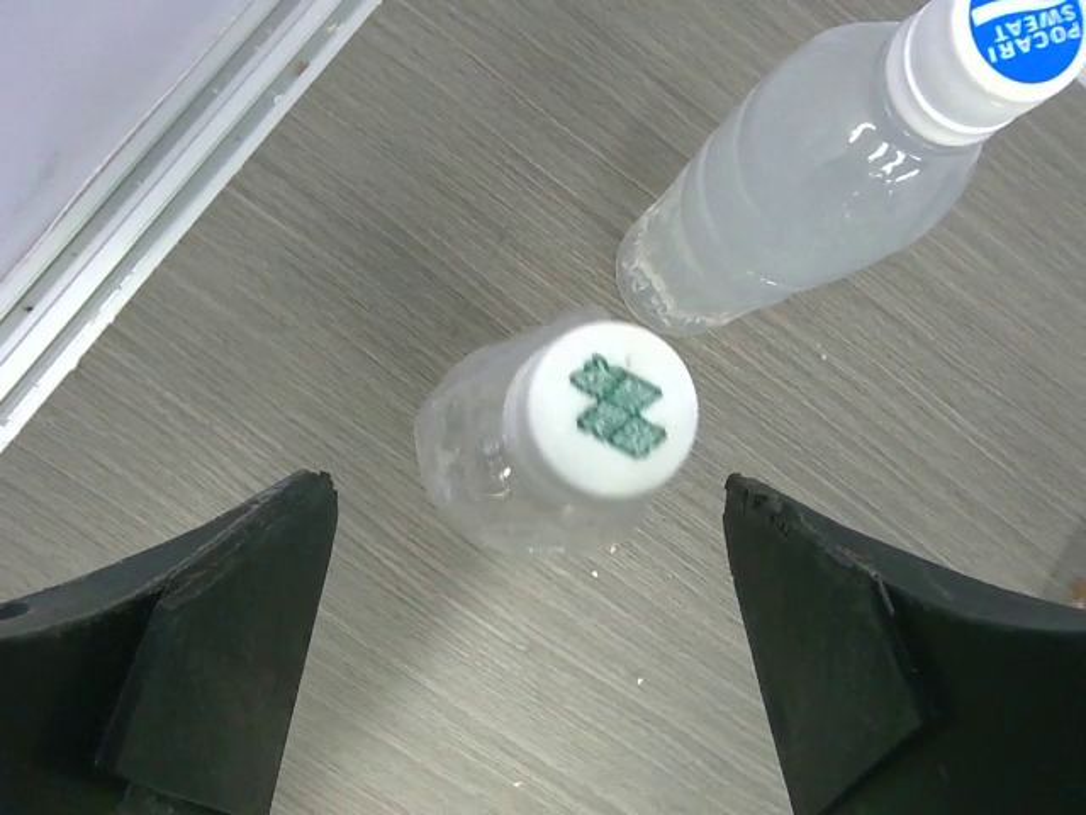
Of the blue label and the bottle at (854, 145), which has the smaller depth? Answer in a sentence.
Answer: Depth-wise, of the blue label and the bottle at (854, 145), the nearer is the blue label.
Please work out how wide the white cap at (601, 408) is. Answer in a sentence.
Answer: The white cap at (601, 408) is approximately 0.032 m in width.
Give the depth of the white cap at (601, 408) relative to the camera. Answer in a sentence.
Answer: The scene depth at the white cap at (601, 408) is 0.108 m.
